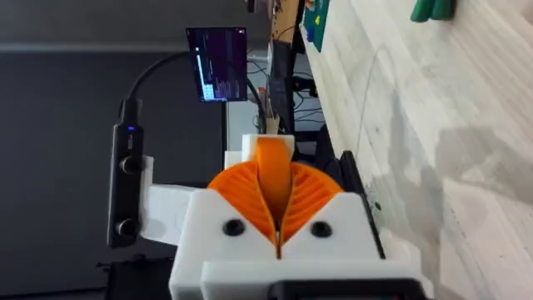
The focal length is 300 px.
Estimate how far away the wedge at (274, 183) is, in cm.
17.4
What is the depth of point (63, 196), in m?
2.445
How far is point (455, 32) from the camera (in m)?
0.255
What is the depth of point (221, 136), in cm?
294.4
